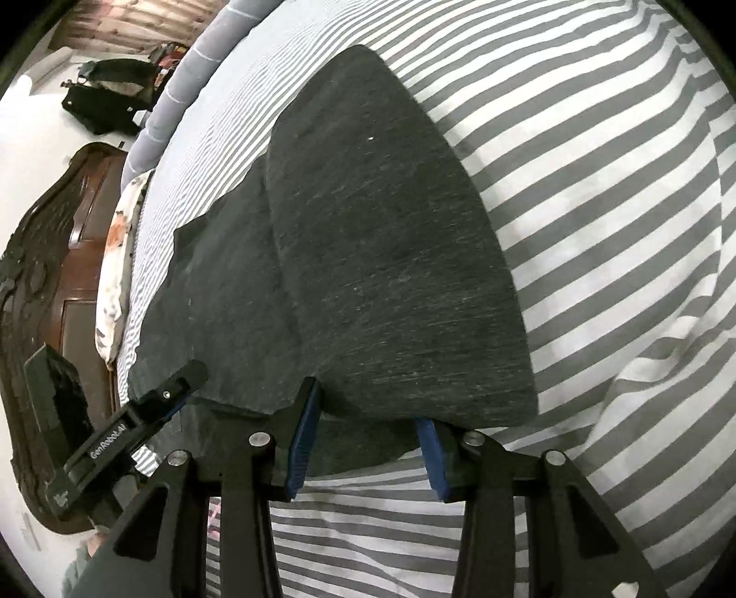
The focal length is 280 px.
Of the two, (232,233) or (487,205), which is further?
(232,233)

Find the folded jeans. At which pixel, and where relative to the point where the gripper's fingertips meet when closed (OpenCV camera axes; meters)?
[381,257], offset (0.005, -0.057, -0.021)

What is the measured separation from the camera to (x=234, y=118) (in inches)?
10.61

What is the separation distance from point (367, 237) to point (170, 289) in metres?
0.244

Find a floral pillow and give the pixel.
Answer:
[120, 257]

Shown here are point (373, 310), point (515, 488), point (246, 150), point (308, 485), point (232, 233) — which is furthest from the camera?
point (246, 150)

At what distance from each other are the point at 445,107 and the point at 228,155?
0.245 metres

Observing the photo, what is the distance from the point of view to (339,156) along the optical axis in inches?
4.67

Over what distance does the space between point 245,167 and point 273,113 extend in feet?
0.192

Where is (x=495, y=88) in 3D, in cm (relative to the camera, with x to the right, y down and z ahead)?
(6.0, -10.4, 9.1)

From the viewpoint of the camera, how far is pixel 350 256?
0.116 meters

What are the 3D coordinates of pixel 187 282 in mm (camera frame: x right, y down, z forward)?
(-162, -26, 222)

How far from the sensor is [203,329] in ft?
0.643

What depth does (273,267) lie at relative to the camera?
149 millimetres

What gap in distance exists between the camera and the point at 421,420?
0.299 ft

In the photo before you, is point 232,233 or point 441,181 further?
point 232,233

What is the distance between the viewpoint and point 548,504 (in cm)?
4.7

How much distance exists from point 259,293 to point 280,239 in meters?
0.034

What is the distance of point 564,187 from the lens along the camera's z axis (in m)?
0.077

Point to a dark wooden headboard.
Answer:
(50,257)
